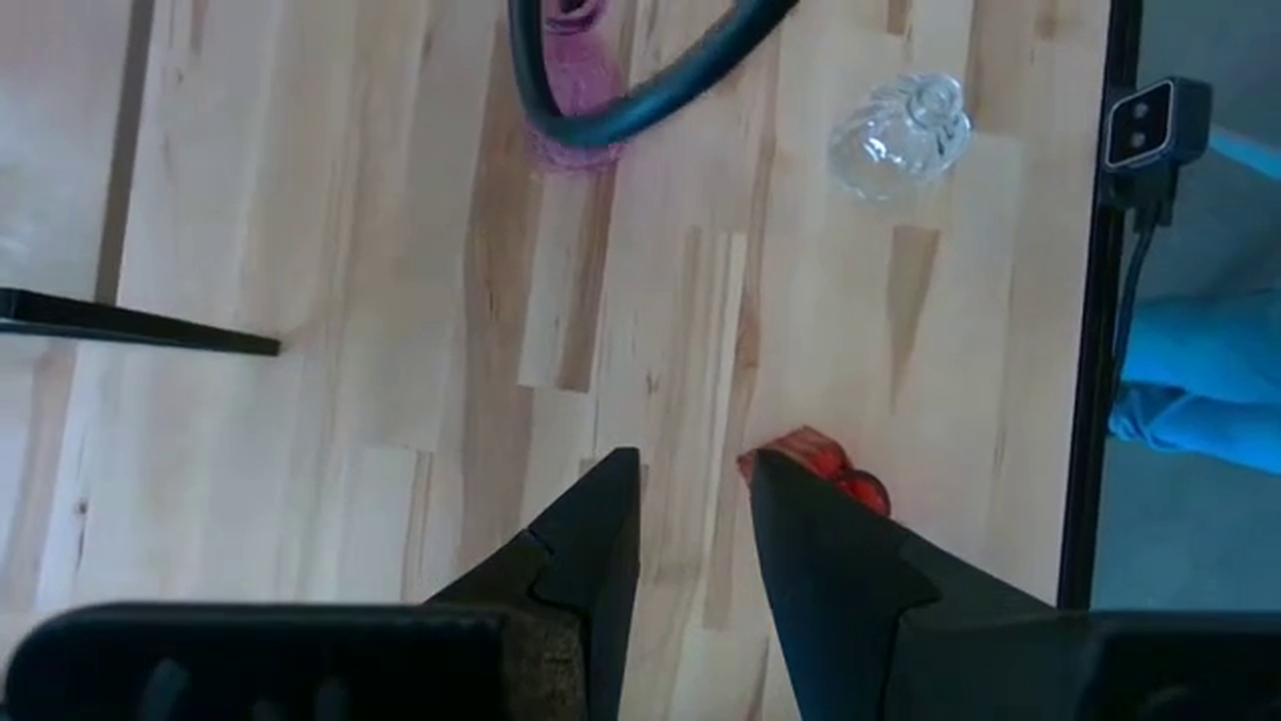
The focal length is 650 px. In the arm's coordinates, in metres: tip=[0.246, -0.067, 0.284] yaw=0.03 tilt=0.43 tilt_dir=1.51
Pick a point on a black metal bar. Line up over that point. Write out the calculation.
Black metal bar: pixel (37, 313)
Going straight down, the gripper lands at: (642, 437)
Offset right in the picture ≈ -0.219 m
Offset up in the picture ≈ 0.048 m
Picture right, in the arm's axes = (cos(yaw), sin(yaw)) = (cos(0.03), sin(0.03)) = (1.000, 0.030)
Picture up, in the arm's axes = (-sin(yaw), cos(yaw)) = (-0.030, 1.000)
Move = offset right × picture right + offset up × picture up = -0.219 × (1.000, 0.030) + 0.048 × (-0.030, 1.000) = (-0.220, 0.041) m
Target = tip + move = (0.246, -0.067) + (-0.220, 0.041) = (0.026, -0.026) m
Length of the move = √((-0.220)² + 0.041²) = 0.224 m
Lined up to begin with (within 0.02 m)? 0.224 ≥ 0.02, so no
